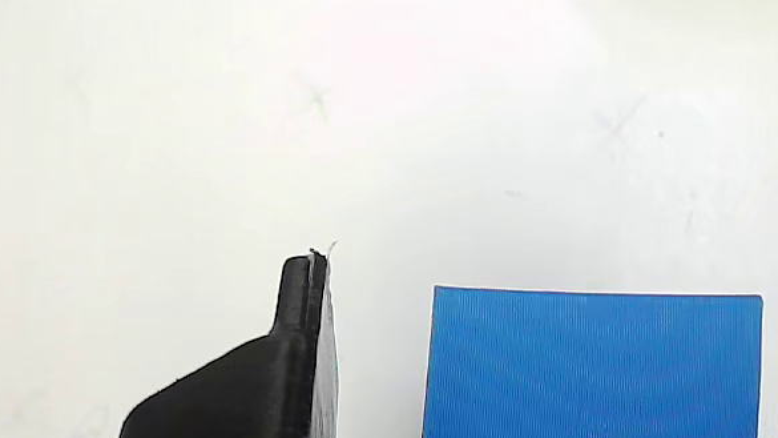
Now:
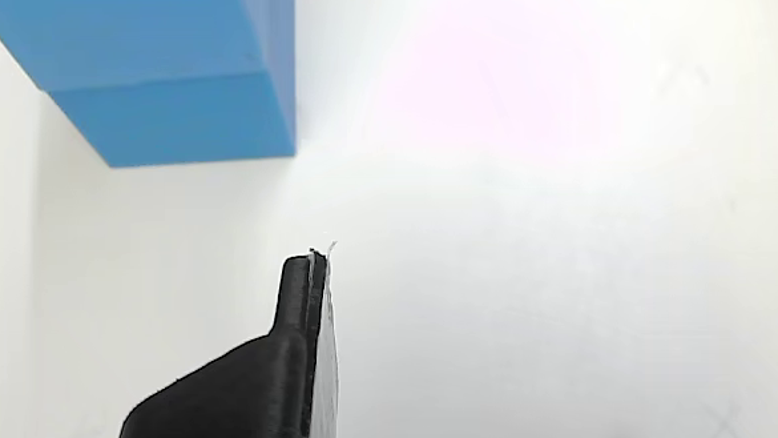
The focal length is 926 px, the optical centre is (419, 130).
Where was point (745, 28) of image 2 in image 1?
out of view
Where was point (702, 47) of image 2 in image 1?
out of view
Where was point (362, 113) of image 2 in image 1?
out of view
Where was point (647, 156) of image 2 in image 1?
out of view
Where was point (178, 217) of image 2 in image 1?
out of view
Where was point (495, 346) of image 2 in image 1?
out of view
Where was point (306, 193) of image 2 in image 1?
out of view
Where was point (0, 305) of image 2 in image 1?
out of view
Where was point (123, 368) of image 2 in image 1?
out of view
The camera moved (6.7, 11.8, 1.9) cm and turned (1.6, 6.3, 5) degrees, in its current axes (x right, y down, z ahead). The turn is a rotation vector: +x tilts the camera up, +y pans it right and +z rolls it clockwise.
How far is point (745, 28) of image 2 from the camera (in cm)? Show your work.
In image 1: out of view, so can't triangulate
Depth ≈ 25.2 cm
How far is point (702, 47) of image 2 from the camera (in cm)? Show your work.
In image 1: out of view, so can't triangulate
Depth ≈ 24.9 cm
